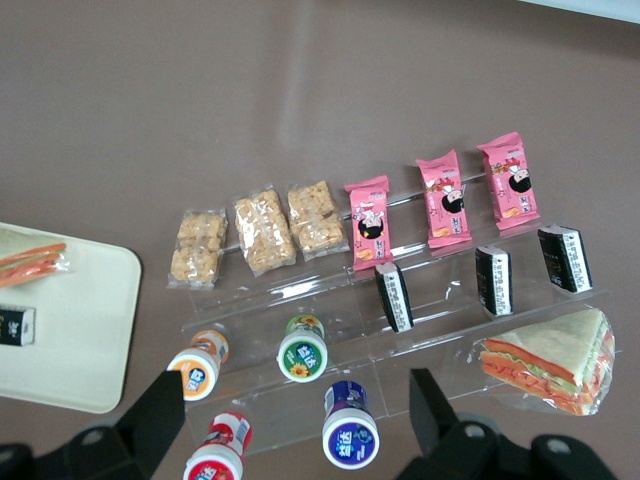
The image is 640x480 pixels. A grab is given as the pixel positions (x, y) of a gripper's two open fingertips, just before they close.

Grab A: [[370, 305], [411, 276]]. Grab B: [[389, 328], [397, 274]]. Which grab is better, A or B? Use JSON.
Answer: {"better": "A", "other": "finger_hits_object"}

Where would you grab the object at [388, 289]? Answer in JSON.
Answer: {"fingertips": [[372, 299], [411, 289]]}

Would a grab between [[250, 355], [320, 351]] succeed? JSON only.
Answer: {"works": false, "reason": "finger_hits_object"}

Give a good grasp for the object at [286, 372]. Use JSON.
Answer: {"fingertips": [[272, 344], [335, 352]]}

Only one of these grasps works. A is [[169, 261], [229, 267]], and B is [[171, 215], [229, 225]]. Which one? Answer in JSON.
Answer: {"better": "A", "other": "off_balance"}

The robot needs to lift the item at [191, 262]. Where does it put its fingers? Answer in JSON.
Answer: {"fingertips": [[171, 245], [230, 254]]}

